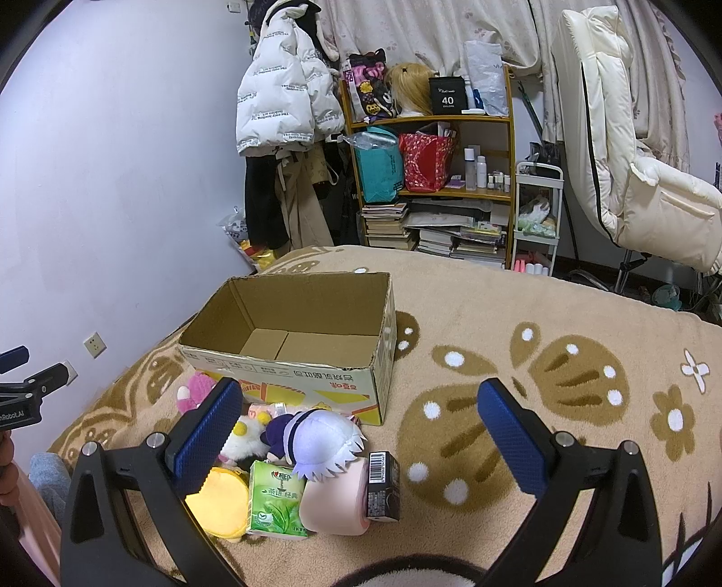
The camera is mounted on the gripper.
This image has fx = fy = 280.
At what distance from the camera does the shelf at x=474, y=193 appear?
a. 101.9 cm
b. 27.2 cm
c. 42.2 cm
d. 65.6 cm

a.

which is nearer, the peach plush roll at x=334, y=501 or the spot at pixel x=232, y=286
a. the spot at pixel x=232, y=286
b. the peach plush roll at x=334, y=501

b.

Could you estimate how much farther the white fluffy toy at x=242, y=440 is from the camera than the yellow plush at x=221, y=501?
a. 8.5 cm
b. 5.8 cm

b.

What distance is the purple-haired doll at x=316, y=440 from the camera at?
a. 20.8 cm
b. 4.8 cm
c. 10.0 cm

a.

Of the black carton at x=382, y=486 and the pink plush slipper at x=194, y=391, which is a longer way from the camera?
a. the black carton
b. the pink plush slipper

b.

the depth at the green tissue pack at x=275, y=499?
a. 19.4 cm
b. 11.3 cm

a.

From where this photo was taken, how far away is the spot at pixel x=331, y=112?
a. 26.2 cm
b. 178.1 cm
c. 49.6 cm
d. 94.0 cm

d.

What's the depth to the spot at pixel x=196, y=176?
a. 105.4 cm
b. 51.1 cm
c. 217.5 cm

a.

